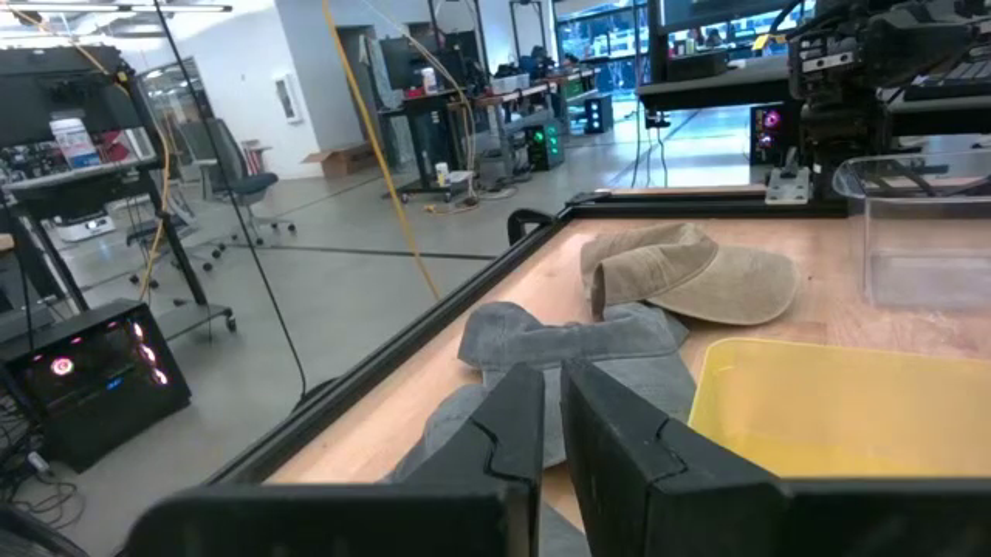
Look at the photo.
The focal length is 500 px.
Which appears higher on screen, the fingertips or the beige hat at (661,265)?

The beige hat at (661,265).

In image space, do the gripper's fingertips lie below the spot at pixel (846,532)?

No.

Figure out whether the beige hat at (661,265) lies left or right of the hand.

Right.

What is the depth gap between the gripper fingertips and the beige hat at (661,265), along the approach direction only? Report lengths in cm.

34.6 centimetres.

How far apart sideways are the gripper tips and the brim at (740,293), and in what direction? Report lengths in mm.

215 millimetres to the right.

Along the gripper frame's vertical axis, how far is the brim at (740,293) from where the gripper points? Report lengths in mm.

113 millimetres down.

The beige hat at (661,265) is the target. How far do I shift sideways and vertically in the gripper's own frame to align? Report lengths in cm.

13.9 centimetres to the right; 8.7 centimetres down.

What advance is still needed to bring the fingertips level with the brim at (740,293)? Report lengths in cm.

34.2 centimetres.

